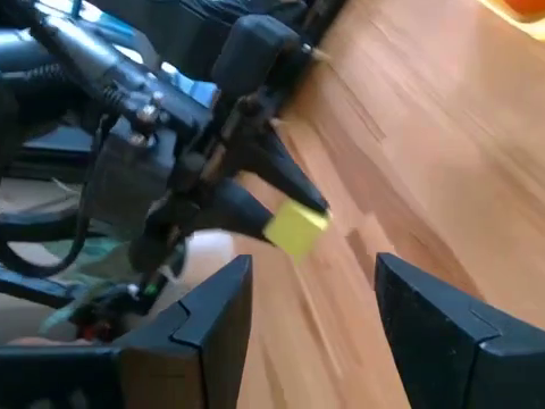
I need the actual distance from point column 142, row 245 to point column 400, row 225, not the on-screen one.
Answer: approx. 22.2 centimeters
From this vantage point, how far off is point column 303, row 186?
Answer: approx. 24.1 centimeters
For this photo, is point column 210, row 132 or point column 341, row 106 closer to the camera?
Answer: point column 210, row 132
